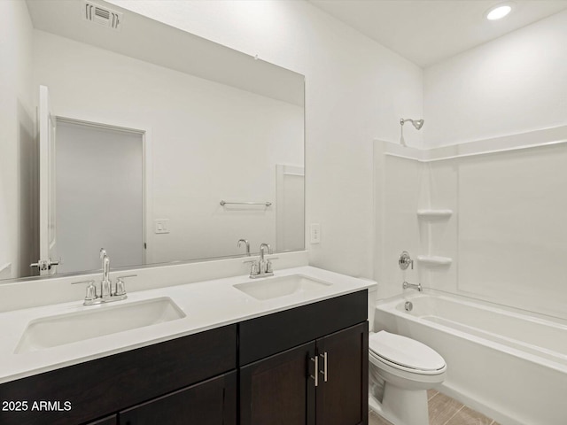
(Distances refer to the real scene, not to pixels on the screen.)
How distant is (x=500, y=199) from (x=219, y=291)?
2295mm

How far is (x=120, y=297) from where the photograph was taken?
46.3 inches

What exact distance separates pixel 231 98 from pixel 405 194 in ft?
5.66

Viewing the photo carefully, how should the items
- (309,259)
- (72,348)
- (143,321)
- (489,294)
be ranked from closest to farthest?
1. (72,348)
2. (143,321)
3. (309,259)
4. (489,294)

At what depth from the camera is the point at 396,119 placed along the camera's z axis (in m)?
2.55

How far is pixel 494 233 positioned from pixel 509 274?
33 centimetres

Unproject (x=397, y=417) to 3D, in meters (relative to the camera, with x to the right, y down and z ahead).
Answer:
(0.68, 1.22, 1.73)

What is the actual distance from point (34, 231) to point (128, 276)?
15.7 inches

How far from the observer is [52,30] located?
1190 millimetres

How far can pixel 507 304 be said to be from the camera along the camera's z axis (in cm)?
227

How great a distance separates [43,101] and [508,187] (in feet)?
9.64

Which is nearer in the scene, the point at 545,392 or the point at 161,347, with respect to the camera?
the point at 161,347

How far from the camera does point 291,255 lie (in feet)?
6.06

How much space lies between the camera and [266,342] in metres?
1.10

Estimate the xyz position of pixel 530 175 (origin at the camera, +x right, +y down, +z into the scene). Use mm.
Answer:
(1833, -273, 2160)

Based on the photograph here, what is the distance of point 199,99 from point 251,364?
130 centimetres

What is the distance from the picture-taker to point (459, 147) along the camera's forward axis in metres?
2.55

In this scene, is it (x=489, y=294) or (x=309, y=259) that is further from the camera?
(x=489, y=294)

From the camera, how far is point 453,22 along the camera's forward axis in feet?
7.02

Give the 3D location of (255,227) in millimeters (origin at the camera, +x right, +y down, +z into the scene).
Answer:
(-166, 87, 1734)

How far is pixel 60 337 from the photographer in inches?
39.9

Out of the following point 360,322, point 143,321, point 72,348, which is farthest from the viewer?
point 360,322
